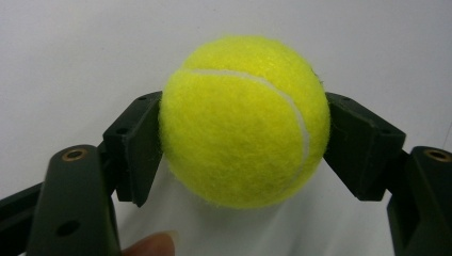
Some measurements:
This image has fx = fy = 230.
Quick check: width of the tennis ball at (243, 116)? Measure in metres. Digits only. 0.065
